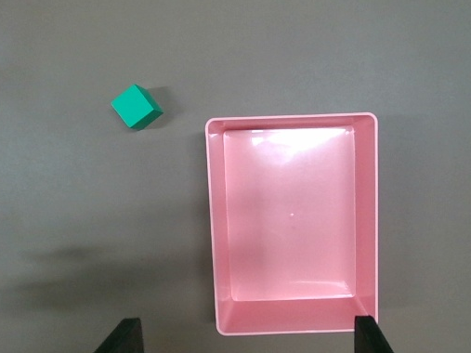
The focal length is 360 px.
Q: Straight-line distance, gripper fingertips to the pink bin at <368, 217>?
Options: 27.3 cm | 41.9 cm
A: 41.9 cm
